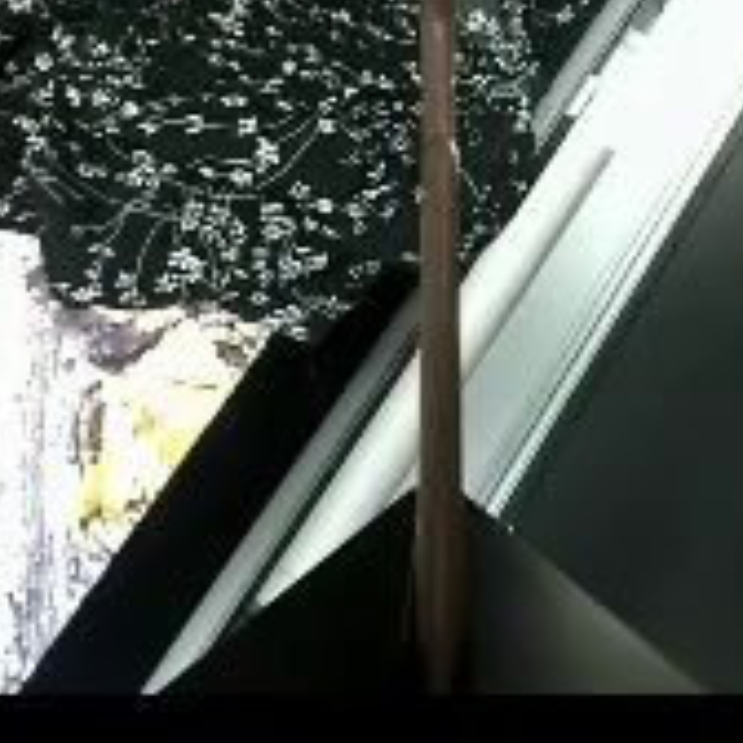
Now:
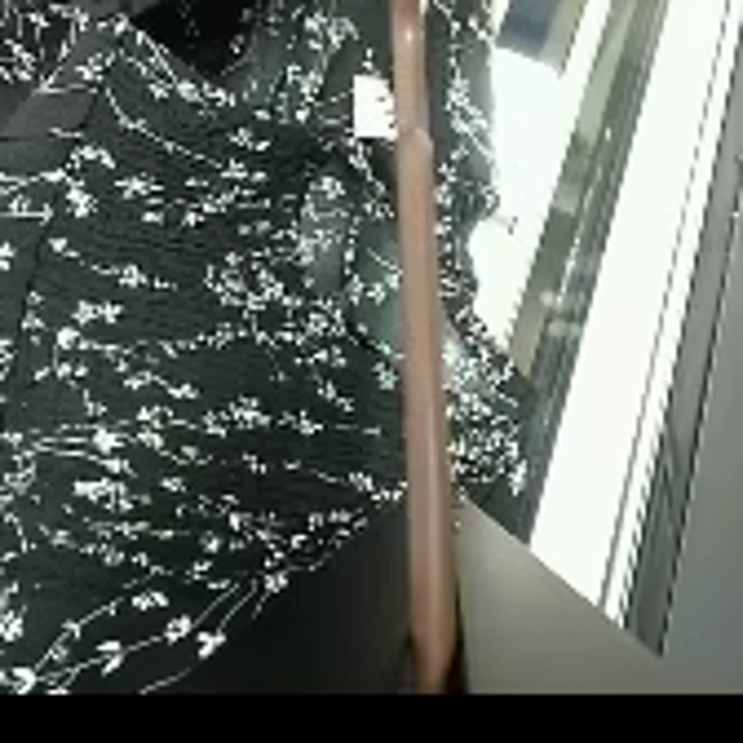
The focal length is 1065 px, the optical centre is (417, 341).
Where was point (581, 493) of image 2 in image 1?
[676, 58]
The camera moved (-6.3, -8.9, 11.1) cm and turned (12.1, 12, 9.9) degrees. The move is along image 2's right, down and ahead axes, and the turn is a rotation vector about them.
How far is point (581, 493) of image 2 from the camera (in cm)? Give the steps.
Match in image 1: (676, 58)
Lens distortion: small
Corrected for the turn = (676, 58) rotated by (-12.1, -12, -9.9) degrees = (413, 274)
Shift in y = 274 - 493 = -219 px
Pixels from centre = 274 - 341 = -67 px
Depth = (focal length * move down - pixels from centre * move ahead) / shift = (1065 * (-8.9) - (-67) * 11.1) / (-219) = (-9478.5 - (-743.7)) / (-219) = -8734.8 / (-219) = 39.9 cm
